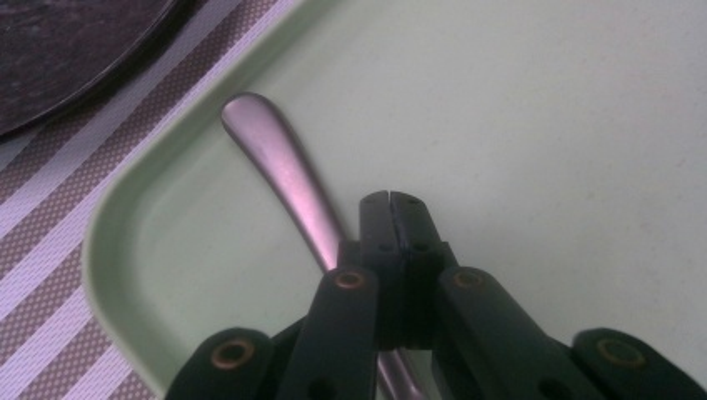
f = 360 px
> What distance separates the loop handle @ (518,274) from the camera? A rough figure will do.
Can't see any loop handle
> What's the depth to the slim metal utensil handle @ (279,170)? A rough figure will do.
12 centimetres
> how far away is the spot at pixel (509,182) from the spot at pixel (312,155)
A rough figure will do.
6 centimetres
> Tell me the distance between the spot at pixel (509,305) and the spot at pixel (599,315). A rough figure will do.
7 centimetres
